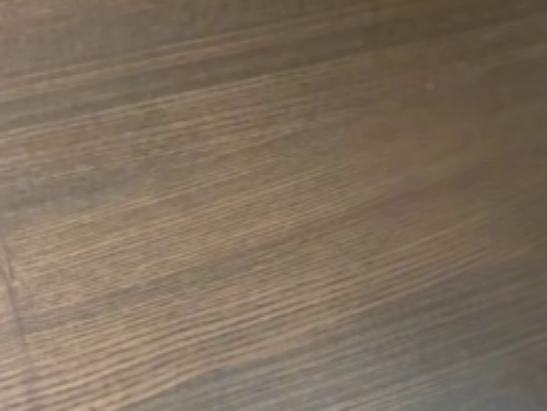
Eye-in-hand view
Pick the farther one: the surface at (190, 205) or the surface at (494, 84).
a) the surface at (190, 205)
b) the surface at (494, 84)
b
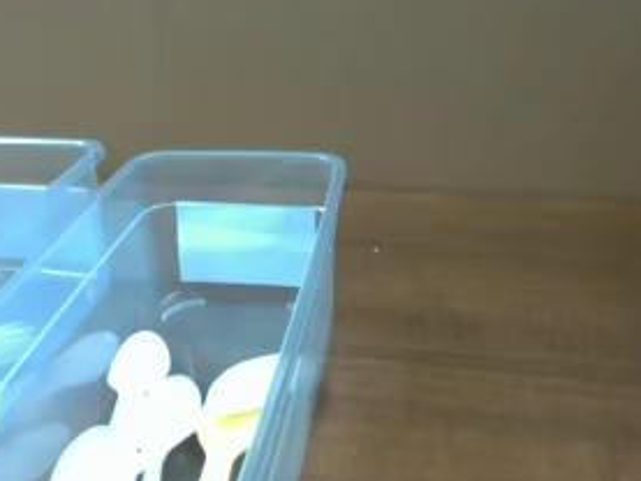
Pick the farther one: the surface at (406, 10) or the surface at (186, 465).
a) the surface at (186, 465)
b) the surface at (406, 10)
b
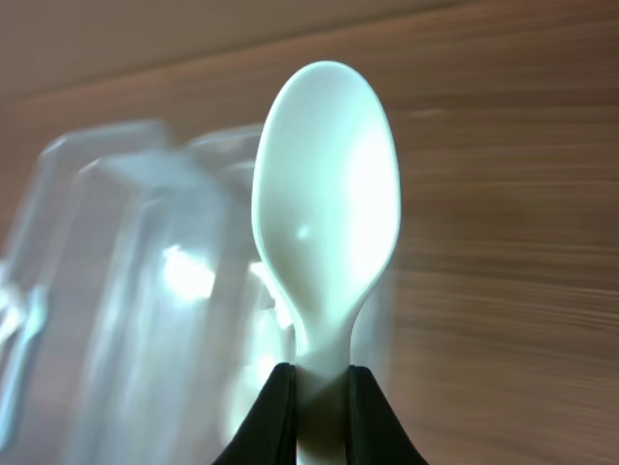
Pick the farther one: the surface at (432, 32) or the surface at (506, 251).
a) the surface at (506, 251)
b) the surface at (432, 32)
b
